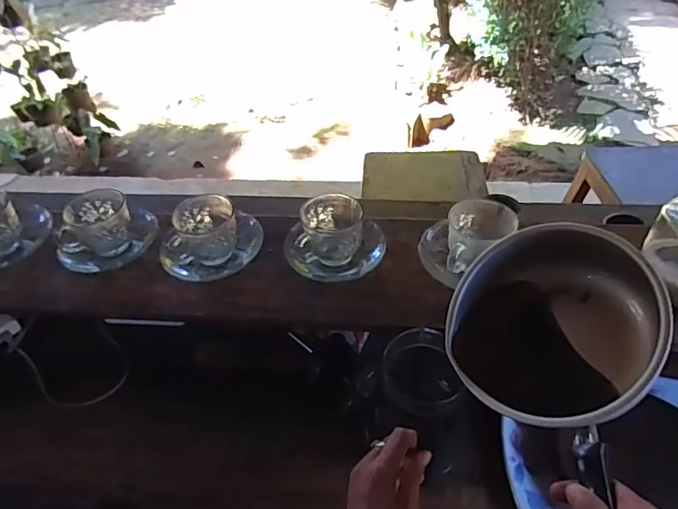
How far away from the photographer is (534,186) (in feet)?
7.824

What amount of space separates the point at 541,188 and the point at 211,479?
7.102 ft

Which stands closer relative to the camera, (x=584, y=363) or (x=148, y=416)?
(x=584, y=363)

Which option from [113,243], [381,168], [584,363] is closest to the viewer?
[584,363]

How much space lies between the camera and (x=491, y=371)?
0.488 meters

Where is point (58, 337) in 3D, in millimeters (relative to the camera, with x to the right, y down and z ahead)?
(-444, 130, 766)

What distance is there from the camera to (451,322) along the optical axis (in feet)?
1.707

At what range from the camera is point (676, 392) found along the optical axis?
2.208 ft

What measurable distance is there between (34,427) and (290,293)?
42.0cm

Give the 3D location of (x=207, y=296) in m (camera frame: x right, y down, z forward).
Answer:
(-0.169, 0.054, 0.626)

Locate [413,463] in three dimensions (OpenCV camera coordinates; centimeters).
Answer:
(7.1, 20.0, 47.9)

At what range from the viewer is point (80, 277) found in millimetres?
659

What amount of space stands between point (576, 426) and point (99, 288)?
1.889 ft

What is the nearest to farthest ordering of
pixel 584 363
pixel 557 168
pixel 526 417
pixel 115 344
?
pixel 526 417 → pixel 584 363 → pixel 115 344 → pixel 557 168

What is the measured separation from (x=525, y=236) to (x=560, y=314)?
0.090 meters

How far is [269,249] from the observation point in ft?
2.272

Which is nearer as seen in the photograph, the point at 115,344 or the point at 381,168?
the point at 115,344

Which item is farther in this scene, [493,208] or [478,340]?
[493,208]

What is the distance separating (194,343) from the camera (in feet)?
2.401

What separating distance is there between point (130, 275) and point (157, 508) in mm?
293

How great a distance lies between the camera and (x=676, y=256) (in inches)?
23.30

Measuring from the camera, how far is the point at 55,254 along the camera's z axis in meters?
0.664

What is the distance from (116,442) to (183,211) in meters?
0.326
